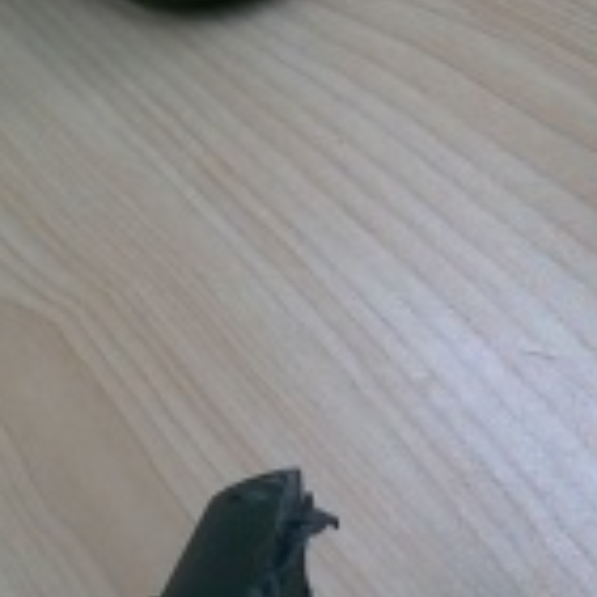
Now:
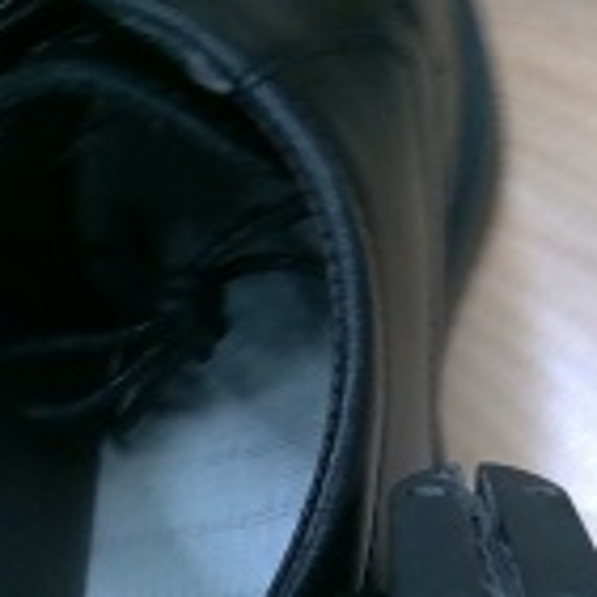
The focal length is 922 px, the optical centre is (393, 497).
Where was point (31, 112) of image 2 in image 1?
out of view
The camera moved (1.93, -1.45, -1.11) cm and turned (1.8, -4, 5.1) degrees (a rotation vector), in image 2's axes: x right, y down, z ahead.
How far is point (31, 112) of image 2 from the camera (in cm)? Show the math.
Same point in image 1: out of view, so can't triangulate
Depth ≈ 17.0 cm
